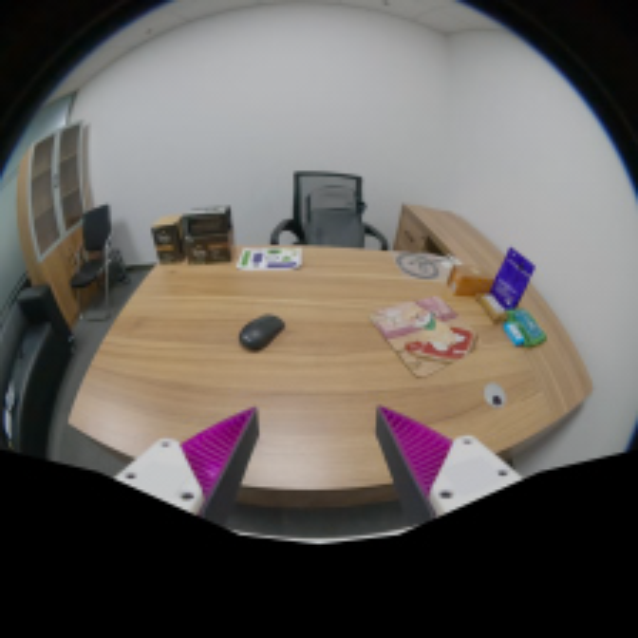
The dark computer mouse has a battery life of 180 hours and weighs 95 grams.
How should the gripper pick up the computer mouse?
Close gently on its two long sides and lift it straight up without squeezing hard.
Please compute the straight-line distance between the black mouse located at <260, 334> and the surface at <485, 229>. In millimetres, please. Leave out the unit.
1505
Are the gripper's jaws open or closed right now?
They are open.
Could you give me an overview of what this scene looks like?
This is an office with a light wood desk, a dark mesh-backed chair behind it and plain pale walls. The desk holds a computer mouse, some boxes, a colourful illustrated mat or sheet and a few small packages. A tall cabinet and another dark chair stand off to the left.
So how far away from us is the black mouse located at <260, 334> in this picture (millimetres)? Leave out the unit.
486
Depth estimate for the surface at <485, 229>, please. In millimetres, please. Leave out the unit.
1236
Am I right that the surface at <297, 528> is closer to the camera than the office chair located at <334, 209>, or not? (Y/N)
Y
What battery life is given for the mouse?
180 hours
